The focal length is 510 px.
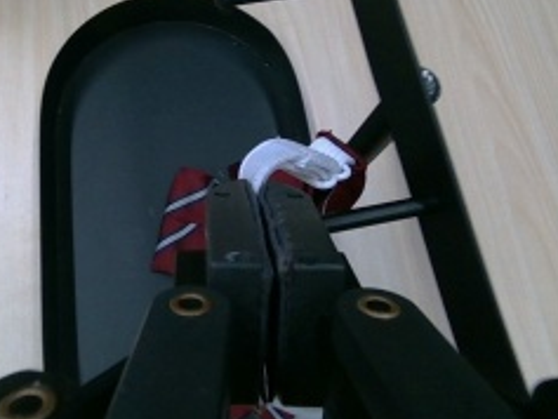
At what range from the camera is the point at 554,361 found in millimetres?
326

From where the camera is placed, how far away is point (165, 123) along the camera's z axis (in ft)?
1.03

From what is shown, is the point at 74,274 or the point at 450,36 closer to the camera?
the point at 74,274

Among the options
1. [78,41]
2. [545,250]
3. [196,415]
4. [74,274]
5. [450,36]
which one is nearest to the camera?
[196,415]

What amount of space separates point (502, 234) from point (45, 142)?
0.933 ft

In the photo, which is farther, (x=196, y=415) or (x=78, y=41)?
(x=78, y=41)

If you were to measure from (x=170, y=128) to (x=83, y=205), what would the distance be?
0.236 feet

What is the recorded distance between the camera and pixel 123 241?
0.29m

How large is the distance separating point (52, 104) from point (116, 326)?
0.453 feet

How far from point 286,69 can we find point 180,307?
0.867 feet

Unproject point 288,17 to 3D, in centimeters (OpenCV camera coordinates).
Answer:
(0.6, -13.3, 35.3)

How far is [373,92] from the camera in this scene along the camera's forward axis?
350 mm

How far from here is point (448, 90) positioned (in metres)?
0.36

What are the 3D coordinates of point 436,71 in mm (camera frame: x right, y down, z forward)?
(106, -94, 364)

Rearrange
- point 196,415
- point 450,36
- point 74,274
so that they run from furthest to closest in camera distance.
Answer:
1. point 450,36
2. point 74,274
3. point 196,415

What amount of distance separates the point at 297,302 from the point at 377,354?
1.7cm

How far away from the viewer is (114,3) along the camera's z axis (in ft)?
1.09

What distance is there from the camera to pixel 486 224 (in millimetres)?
340

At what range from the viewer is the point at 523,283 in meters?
0.34

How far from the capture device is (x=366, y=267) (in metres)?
0.32

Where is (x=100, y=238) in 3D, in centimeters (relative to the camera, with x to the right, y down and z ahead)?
(-10.4, 1.7, 28.8)

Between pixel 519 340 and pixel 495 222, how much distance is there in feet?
0.23

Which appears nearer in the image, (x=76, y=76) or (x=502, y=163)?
(x=76, y=76)
